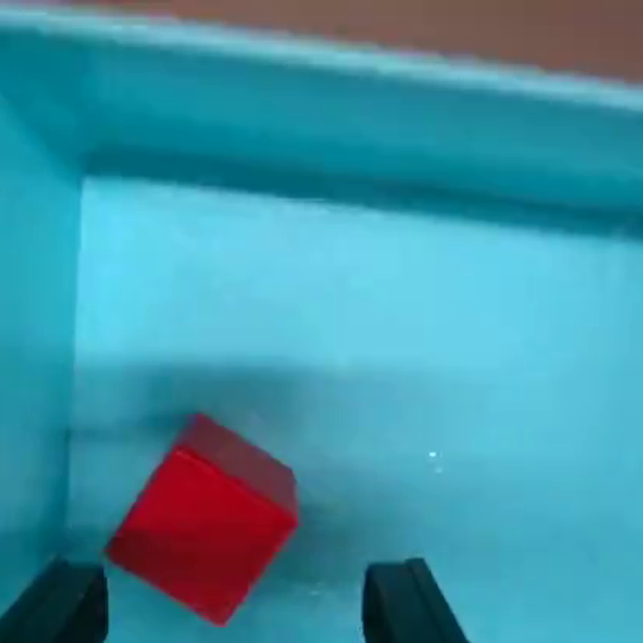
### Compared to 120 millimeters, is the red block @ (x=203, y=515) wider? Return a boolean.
false

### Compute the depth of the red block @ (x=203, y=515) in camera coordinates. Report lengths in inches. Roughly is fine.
8 inches

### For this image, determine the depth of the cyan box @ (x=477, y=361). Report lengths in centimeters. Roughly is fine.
24 centimeters

